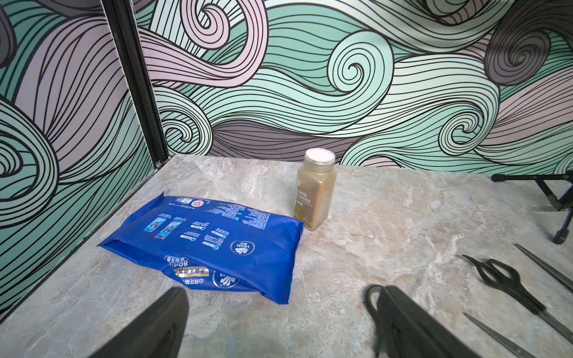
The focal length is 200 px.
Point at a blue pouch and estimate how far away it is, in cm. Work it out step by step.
Location: (219, 245)
Opposite edges: (120, 227), (294, 262)
Span in pixels = √((294 - 120)² + (262 - 227)²) = 177 px
Real span ≈ 21.7 cm
Distance from the camera = focal length × real span / span in pixels = 200 × 21.7 / 177 = 24.5 cm
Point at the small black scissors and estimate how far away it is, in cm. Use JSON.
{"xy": [496, 280], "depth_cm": 24.8}
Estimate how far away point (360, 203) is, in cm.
36.3
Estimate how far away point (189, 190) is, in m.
0.365
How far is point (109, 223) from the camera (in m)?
0.291
